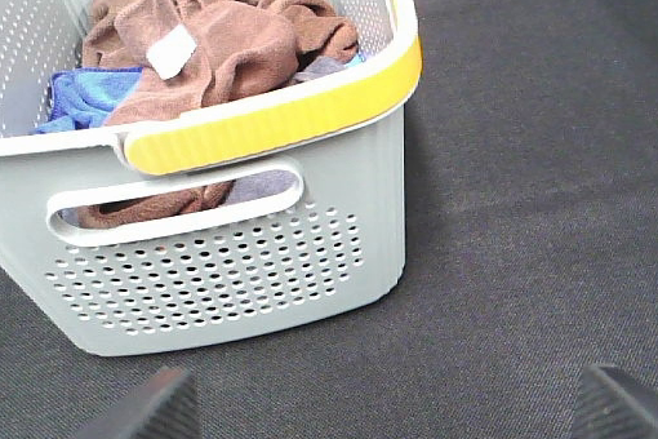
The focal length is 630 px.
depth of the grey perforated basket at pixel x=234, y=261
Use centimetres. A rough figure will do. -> It's about 36 centimetres away.
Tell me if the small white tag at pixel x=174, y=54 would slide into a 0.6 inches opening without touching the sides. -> no
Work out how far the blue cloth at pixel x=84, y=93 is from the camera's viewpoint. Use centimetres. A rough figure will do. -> Close to 47 centimetres.
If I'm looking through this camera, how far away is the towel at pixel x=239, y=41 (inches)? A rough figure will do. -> Approximately 19 inches.
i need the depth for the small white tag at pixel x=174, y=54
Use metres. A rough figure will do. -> Its depth is about 0.44 metres.
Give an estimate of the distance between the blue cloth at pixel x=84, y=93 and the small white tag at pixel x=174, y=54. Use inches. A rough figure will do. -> approx 3 inches
